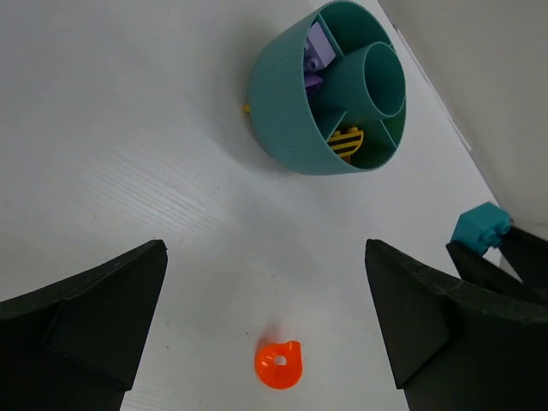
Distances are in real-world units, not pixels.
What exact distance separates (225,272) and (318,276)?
128 mm

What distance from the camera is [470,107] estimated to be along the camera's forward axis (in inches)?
24.59

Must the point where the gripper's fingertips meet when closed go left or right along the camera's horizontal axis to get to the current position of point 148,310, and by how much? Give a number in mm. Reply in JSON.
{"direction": "left", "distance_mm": 44}

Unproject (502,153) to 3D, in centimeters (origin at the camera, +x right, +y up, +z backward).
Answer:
(47.3, 11.9, -69.5)

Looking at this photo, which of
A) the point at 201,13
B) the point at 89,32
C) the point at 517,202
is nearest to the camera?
the point at 89,32

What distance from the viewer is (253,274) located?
338 mm

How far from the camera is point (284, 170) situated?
1.198 ft

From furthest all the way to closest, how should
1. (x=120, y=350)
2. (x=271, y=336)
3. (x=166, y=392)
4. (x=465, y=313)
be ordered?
(x=271, y=336)
(x=166, y=392)
(x=120, y=350)
(x=465, y=313)

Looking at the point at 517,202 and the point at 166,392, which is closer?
the point at 166,392

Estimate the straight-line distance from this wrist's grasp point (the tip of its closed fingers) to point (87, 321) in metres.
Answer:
0.076

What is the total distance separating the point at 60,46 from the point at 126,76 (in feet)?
0.149

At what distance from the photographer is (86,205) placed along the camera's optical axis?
0.799 ft

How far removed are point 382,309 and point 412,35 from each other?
560 mm

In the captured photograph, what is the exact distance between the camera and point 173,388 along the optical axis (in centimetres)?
28.4

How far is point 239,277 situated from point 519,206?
2.695 ft

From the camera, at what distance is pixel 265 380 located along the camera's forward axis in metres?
0.337

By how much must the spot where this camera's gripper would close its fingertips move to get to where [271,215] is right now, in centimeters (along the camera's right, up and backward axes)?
(0.1, 1.1, -20.4)

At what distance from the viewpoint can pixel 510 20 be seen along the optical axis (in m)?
0.464

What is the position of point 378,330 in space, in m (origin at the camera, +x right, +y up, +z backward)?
(0.144, -0.170, -0.474)

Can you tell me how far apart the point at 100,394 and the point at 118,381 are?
0.010 m

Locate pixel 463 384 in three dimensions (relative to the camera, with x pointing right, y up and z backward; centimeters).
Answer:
(4.1, -3.8, -7.3)

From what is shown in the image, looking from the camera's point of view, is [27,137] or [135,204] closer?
[27,137]

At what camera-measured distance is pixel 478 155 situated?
723 mm

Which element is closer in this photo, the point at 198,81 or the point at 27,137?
the point at 27,137

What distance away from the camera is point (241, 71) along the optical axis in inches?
13.00

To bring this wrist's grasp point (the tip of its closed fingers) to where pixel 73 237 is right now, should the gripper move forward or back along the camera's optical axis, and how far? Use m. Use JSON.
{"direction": "forward", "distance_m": 0.088}

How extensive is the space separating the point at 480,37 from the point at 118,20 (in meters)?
0.510
